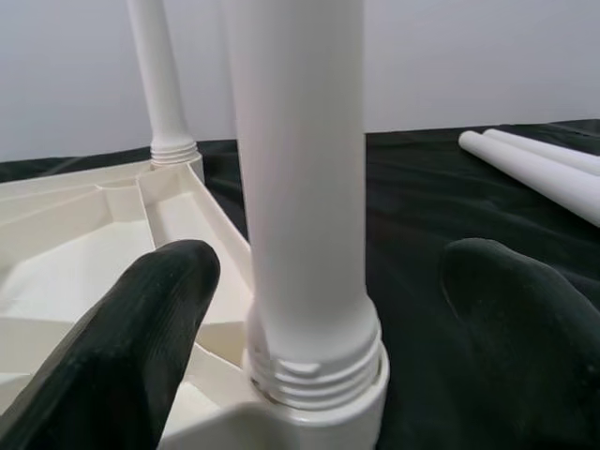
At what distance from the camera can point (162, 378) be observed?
68 mm

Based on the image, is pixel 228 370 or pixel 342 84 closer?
pixel 342 84

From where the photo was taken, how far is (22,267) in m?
0.297

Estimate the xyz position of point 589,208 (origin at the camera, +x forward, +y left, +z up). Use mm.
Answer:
(296, -230, 10)

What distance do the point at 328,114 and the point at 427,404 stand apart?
5.09 inches

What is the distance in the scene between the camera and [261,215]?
10.5 cm

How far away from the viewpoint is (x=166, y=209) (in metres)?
0.382

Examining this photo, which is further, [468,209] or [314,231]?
[468,209]

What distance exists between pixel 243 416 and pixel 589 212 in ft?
1.018

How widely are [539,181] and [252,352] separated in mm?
343

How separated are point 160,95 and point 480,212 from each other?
14.06 inches

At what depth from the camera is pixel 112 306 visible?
6.4 cm

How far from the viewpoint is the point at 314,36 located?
0.282 feet

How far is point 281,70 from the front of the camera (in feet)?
0.291

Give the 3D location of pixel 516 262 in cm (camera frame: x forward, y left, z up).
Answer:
(7.6, -4.4, -0.8)

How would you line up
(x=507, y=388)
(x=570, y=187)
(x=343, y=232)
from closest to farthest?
(x=507, y=388) → (x=343, y=232) → (x=570, y=187)

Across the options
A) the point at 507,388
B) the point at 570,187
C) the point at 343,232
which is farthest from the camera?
the point at 570,187

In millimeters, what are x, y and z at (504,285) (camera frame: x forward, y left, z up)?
(75, -41, -13)

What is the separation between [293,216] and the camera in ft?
0.328

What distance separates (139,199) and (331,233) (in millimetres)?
302

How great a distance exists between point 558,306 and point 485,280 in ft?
0.057

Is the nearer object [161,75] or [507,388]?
[507,388]

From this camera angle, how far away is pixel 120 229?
0.350m
